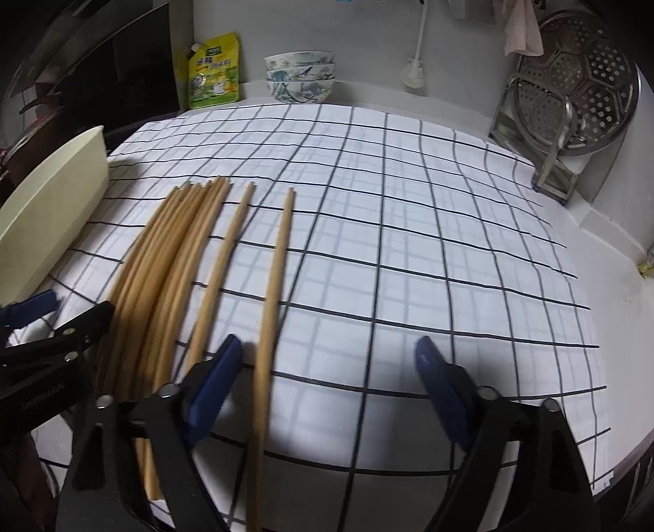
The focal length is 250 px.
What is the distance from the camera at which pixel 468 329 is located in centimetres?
13.1

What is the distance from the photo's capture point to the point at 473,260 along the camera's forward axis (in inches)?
6.46

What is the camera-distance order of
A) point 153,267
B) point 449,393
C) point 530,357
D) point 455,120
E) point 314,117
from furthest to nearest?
point 455,120, point 314,117, point 153,267, point 530,357, point 449,393

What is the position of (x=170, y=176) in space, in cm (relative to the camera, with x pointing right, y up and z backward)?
(-17.4, 11.3, -22.0)

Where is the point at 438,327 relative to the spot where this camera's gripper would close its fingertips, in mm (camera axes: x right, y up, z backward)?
(61, 9, -3)

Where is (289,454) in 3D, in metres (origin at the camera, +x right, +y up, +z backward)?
(-0.017, -0.077, -0.090)

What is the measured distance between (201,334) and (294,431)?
0.068 meters

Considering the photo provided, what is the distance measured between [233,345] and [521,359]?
166mm

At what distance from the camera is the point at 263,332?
12.3 cm

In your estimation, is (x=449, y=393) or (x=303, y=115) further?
(x=303, y=115)

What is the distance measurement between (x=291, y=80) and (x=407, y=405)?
0.420m

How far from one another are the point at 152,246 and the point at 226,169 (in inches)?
4.52

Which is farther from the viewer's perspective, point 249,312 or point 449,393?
point 249,312

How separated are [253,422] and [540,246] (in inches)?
10.79

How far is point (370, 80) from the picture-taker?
37.6 cm

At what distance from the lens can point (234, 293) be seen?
13.9cm

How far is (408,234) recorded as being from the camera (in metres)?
0.176

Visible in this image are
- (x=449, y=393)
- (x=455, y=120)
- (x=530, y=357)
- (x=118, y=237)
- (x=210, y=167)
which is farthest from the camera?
(x=455, y=120)

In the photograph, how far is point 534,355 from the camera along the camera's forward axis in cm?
11.9

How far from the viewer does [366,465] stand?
8.8 centimetres

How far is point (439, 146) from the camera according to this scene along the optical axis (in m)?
0.273

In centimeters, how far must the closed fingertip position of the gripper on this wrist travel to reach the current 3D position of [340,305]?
2.5

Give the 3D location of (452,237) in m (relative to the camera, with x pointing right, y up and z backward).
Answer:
(0.096, 0.033, -0.178)

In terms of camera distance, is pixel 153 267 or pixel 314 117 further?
pixel 314 117

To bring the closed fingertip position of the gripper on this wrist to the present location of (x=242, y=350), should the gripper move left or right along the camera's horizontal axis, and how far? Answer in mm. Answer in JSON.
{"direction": "left", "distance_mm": 44}

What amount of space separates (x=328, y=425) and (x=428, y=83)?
0.550m

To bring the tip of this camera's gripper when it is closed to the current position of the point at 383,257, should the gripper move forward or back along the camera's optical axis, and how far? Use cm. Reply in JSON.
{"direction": "forward", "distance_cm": 3.2}
